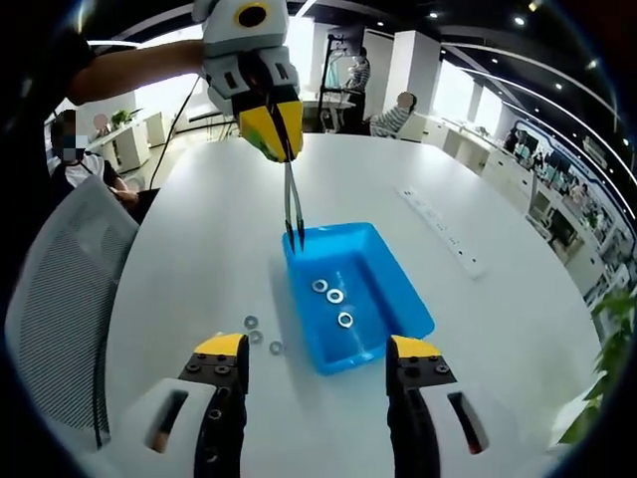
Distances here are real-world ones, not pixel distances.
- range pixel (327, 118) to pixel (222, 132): 205 centimetres.
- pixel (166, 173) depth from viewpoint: 197 centimetres.
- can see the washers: 1.
